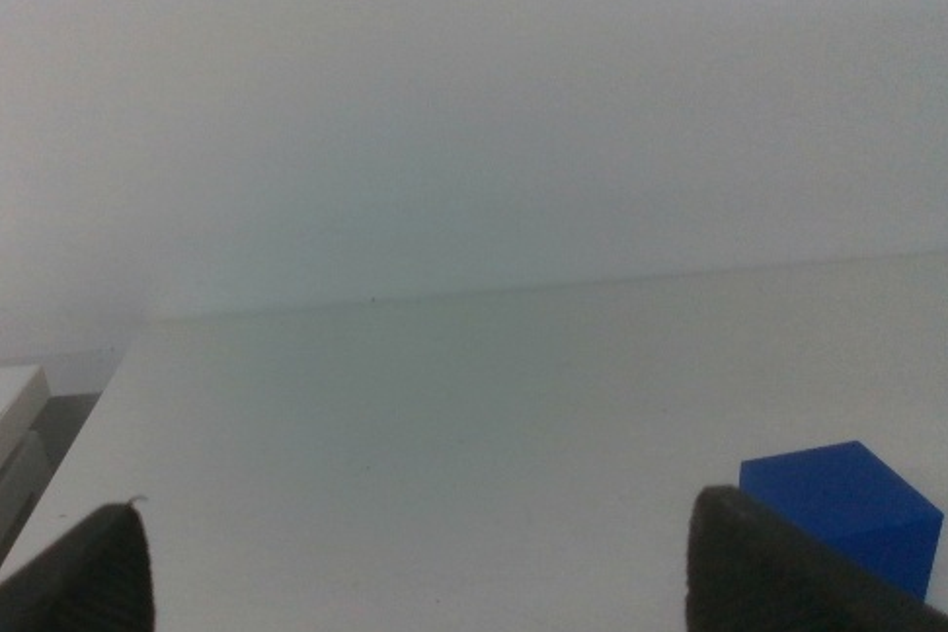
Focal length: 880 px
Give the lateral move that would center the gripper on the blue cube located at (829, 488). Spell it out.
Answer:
right by one hundred sixty-two millimetres
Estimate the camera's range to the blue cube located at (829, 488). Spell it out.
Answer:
three hundred thirty-three millimetres
